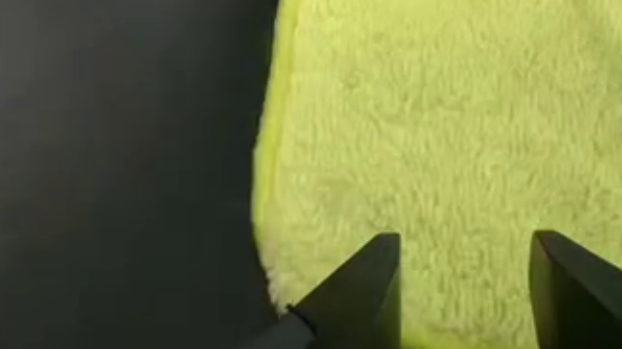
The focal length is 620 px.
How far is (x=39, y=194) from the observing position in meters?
0.147

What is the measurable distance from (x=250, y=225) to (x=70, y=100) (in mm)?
58

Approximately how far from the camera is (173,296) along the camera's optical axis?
0.431 ft

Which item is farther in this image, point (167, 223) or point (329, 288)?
point (167, 223)

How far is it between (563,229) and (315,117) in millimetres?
64

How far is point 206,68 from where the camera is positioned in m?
0.167

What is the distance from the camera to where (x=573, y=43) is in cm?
16.5

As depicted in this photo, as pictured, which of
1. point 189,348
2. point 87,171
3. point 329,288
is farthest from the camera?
point 87,171

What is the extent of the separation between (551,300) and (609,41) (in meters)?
0.105

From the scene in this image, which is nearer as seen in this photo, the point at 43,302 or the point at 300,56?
the point at 43,302

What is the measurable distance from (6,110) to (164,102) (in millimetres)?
36

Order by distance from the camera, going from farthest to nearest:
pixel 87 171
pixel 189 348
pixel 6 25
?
pixel 6 25 > pixel 87 171 > pixel 189 348

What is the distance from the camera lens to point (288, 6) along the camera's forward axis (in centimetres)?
17.4

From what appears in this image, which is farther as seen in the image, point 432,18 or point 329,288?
point 432,18

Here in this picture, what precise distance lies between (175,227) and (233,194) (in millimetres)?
14

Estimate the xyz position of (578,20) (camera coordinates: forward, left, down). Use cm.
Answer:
(17.0, -7.7, -4.5)

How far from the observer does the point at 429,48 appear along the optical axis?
167 millimetres

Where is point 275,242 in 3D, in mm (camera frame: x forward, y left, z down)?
(136, 7, 14)

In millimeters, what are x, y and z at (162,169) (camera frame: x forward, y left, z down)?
(149, 33, -1)

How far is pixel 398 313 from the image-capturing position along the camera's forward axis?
9.3 cm

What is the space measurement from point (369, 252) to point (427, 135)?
6.3cm

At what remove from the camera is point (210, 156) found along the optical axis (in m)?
0.151

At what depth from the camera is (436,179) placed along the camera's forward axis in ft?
0.471
